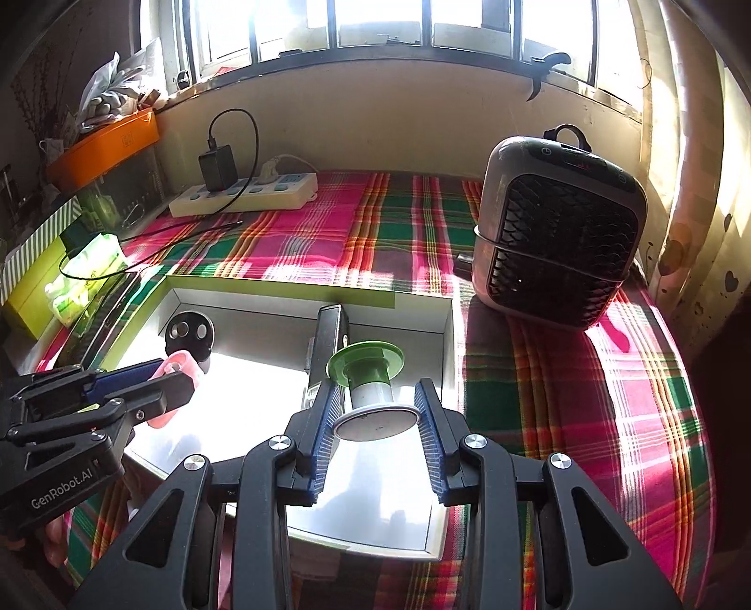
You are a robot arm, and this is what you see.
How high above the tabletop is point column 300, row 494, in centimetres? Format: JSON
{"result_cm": 7.9}
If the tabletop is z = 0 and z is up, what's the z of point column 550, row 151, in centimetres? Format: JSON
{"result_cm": 13.1}
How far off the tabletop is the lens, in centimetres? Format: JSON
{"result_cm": 15.9}
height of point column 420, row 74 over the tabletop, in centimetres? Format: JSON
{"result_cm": 17.0}
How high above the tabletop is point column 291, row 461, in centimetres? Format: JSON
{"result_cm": 7.6}
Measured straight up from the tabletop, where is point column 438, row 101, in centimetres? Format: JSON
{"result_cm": 12.8}
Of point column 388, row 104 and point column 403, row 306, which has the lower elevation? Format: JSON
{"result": "point column 403, row 306"}
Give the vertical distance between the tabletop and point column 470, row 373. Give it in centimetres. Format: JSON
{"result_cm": 0.0}
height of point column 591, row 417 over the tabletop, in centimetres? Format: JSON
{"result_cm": 0.0}
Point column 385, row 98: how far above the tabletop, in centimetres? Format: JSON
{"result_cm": 12.9}
